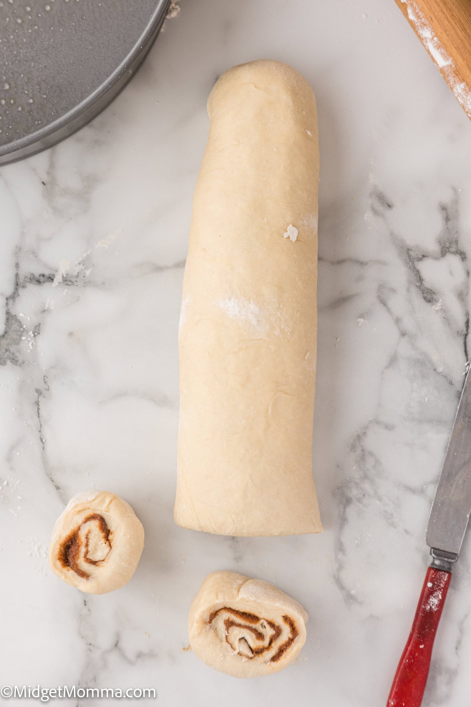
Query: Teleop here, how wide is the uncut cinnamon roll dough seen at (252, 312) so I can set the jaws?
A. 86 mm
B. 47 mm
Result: A. 86 mm
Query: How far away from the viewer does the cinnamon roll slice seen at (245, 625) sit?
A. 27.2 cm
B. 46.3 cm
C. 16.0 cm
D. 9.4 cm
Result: B. 46.3 cm
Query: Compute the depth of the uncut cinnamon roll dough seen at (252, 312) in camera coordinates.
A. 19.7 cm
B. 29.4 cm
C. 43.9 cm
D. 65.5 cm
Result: C. 43.9 cm
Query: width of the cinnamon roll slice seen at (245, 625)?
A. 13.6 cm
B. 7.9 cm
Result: B. 7.9 cm
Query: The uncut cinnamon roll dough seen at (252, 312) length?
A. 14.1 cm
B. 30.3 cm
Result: B. 30.3 cm
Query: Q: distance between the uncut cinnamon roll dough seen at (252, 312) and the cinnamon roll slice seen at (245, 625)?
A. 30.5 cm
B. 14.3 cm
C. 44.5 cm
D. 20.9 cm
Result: D. 20.9 cm
